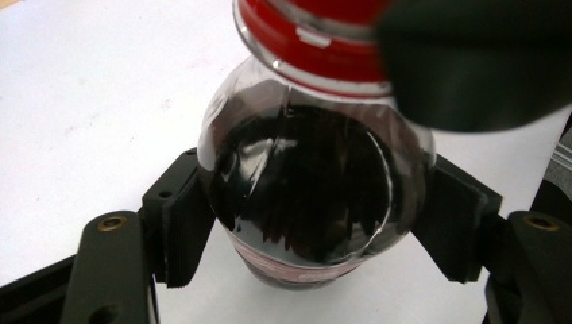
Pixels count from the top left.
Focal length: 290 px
From where the camera stands, is the spot at pixel <513, 305> or the spot at pixel <452, 299> closer? spot at pixel <513, 305>
From where this photo was taken, how far away is the spot at pixel <273, 209> in cm? Roughly is fine. Just the number. 7
Estimate the distance between the camera and the spot at pixel <275, 87>. [cm] Roughly is fine. Just the number. 7
Distance of the spot at pixel <66, 111> relative to the spot at pixel <80, 151> in cm? Roughly is fine. Just the number. 4
For this image, determine the depth of the spot at pixel <66, 111>. [cm] Roughly is fine. Just the number. 24
depth of the spot at pixel <80, 151>
[cm] Roughly is fine. Just the number. 23
How far away does the spot at pixel <306, 235> sit from the point where this was shot in cm? Roughly is fine. Just the number. 7
dist the spot at pixel <273, 209> to the spot at pixel <452, 299> in cm? Roughly is fine. Just the number. 18
